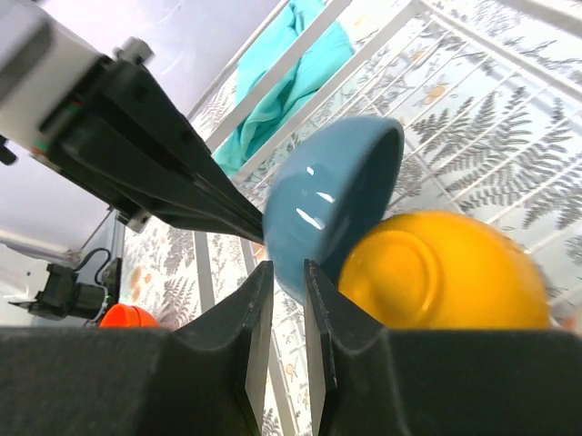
(1) Guess how far the spot at pixel column 163, row 254 is from the lens.
Solution: 59.1 cm
(2) From this vantage point, how far off is the spot at pixel column 222, row 177?
Solution: 20.3 cm
(3) What's the depth of the spot at pixel column 566, row 278 in this frame?
Solution: 20.5 cm
